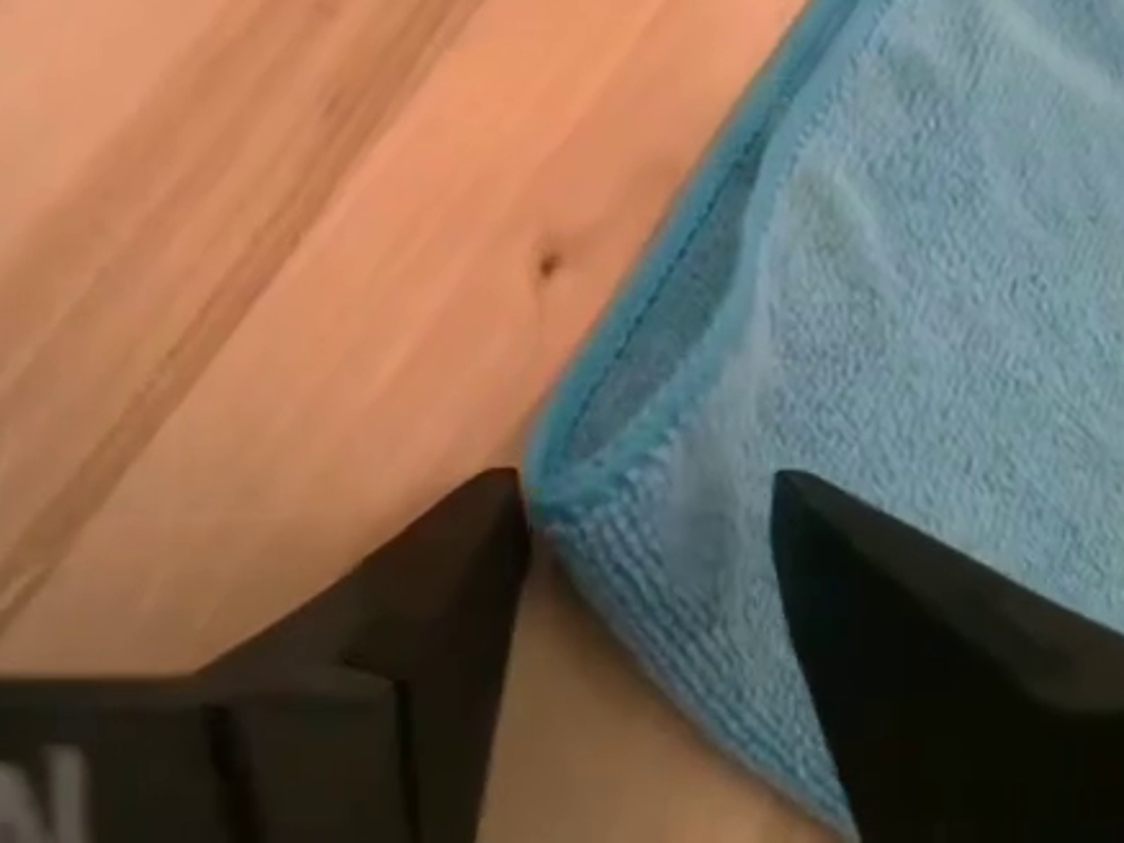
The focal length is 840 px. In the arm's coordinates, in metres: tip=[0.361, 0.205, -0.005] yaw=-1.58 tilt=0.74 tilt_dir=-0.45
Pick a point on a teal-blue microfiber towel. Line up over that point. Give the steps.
Teal-blue microfiber towel: at (999, 294)
Going straight down, the gripper lands at: (629, 513)
Offset right in the image ≈ 0.071 m
Offset up in the image ≈ 0.041 m
Image right, in the arm's axes = (cos(yaw), sin(yaw)) = (cos(-1.58), sin(-1.58)) = (-0.009, -1.000)
Image up, in the arm's axes = (-sin(yaw), cos(yaw)) = (1.000, -0.009)
Move = offset right × image right + offset up × image up = 0.071 × (-0.009, -1.000) + 0.041 × (1.000, -0.009) = (0.040, -0.071) m
Goal = tip + move = (0.361, 0.205) + (0.040, -0.071) = (0.401, 0.134) m
Distance to move = √(0.040² + (-0.071)²) = 0.081 m
Already lined up (within 0.02 m)? 0.081 ≥ 0.02, so no
